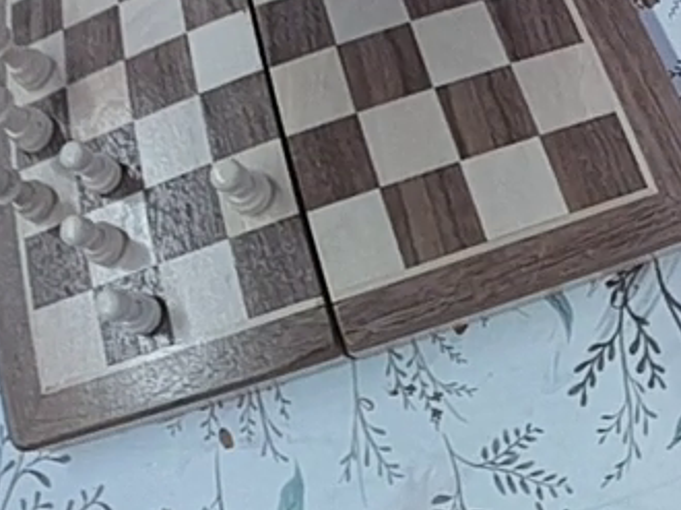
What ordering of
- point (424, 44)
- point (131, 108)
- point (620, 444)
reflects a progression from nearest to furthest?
point (620, 444) < point (424, 44) < point (131, 108)

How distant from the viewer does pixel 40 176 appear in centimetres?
28.0

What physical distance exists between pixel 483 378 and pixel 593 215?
7.1 centimetres

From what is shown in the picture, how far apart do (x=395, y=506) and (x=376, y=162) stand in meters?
0.12

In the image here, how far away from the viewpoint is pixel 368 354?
0.25 metres

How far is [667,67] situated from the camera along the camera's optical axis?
0.26 metres

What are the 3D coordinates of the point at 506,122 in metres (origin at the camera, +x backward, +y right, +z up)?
(-0.242, 0.059, 0.047)

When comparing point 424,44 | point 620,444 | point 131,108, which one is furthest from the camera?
point 131,108

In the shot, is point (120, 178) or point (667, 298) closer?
point (667, 298)

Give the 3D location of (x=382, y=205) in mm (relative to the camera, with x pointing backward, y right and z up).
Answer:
(-245, 15, 17)

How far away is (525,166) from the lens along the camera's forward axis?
9.36 inches

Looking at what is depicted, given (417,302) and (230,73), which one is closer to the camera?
(417,302)

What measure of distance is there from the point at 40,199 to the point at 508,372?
0.19 m

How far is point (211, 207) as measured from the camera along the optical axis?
10.18 inches

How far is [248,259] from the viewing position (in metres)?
0.25

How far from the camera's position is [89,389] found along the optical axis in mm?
254

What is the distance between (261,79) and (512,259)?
4.64 inches

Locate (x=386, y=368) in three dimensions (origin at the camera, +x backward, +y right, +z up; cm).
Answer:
(-25.8, 1.7, -4.2)

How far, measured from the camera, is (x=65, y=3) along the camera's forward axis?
29.9 cm

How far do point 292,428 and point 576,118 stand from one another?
155mm

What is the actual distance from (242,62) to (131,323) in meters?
0.11

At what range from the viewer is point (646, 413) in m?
0.23

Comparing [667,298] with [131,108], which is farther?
[131,108]
